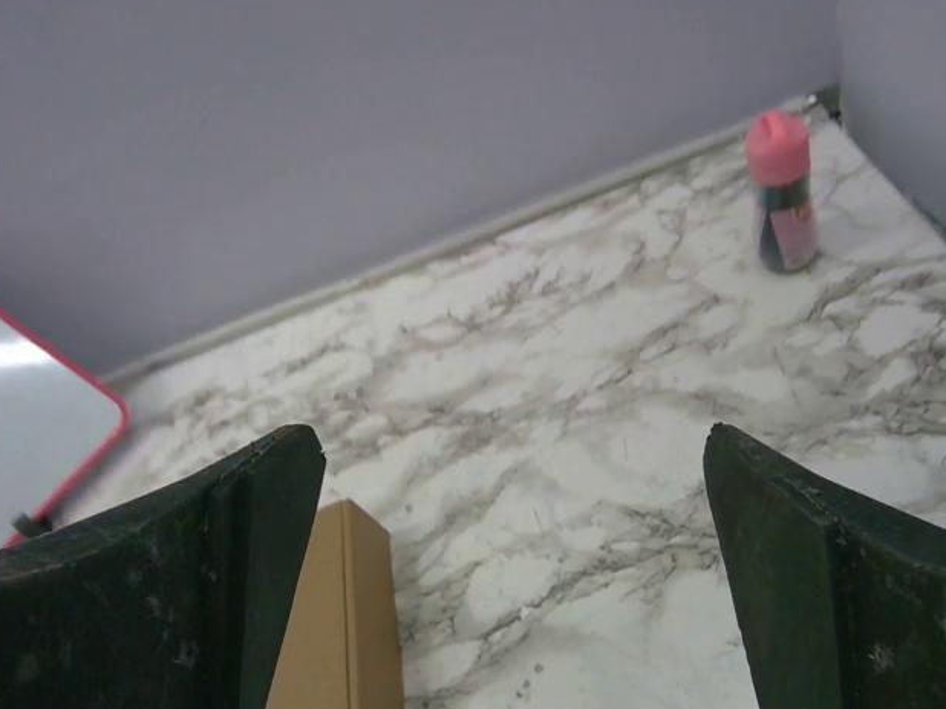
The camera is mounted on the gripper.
* **fingertips → the box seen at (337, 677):** 0.31m
